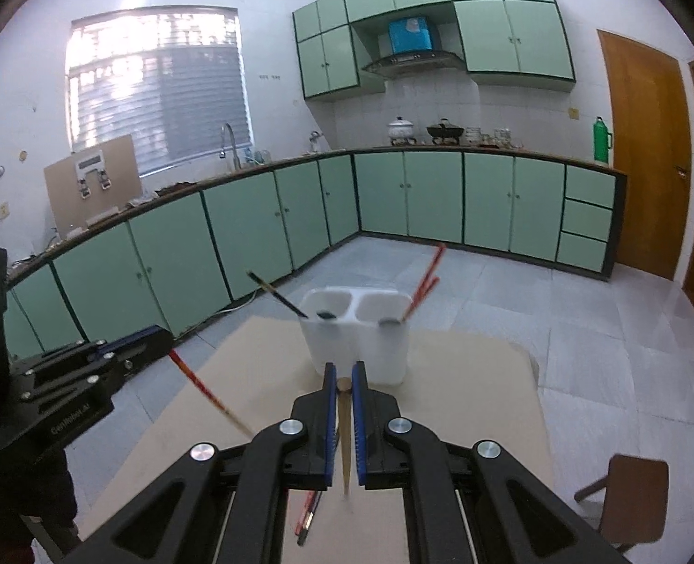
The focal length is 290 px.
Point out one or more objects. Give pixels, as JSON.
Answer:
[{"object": "plain wooden chopstick", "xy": [345, 446]}, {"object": "brown stool", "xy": [633, 493]}]

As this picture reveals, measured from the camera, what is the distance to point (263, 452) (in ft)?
0.213

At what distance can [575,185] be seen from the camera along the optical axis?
4.338 feet

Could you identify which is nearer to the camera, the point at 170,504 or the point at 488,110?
the point at 170,504

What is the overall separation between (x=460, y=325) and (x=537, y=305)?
1.700 feet

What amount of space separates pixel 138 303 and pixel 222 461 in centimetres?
146.4

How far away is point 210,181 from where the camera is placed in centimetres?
135.4

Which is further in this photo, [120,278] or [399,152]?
[399,152]

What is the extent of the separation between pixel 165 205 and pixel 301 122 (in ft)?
5.711

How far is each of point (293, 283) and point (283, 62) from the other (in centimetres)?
207.5

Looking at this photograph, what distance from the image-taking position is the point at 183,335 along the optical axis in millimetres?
1433

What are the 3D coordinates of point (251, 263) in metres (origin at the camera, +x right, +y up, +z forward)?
(-0.577, 0.115, 1.668)

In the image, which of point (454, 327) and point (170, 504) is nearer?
point (170, 504)

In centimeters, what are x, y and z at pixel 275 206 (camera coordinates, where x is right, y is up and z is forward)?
(-44.4, 47.5, 171.7)

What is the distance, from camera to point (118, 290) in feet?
3.419

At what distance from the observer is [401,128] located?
2.101 meters

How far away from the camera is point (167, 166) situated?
1557 millimetres

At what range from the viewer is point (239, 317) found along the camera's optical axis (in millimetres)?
1569
